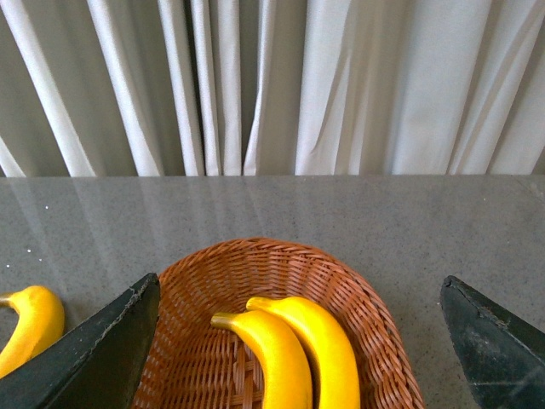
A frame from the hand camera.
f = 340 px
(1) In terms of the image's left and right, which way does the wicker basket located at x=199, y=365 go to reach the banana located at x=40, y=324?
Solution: left
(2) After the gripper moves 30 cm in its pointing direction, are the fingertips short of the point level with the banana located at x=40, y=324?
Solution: nope
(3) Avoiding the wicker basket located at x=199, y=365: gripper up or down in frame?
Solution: up
